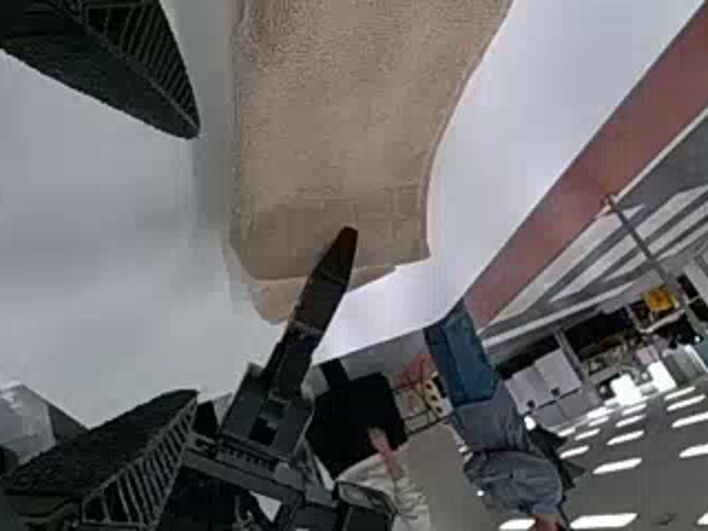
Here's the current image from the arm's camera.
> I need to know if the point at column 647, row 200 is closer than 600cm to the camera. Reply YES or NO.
YES.
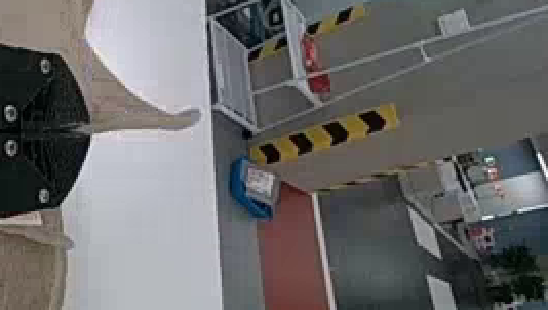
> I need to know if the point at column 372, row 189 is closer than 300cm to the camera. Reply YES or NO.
NO.
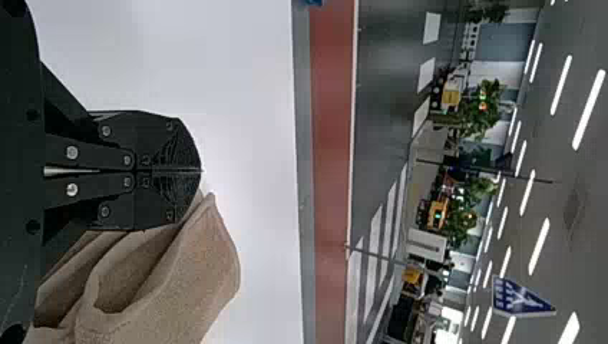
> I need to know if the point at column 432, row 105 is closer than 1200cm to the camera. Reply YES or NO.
YES.
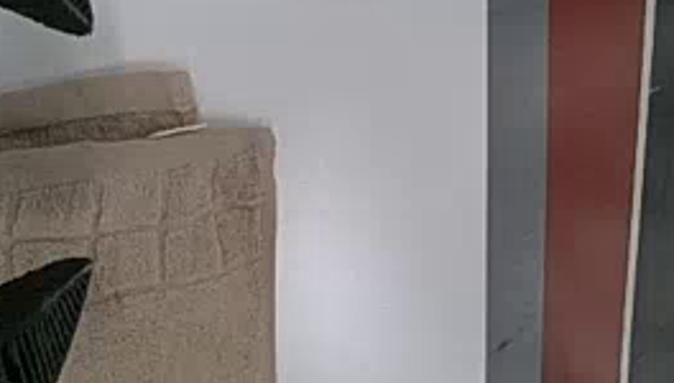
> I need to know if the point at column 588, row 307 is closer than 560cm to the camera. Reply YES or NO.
YES.
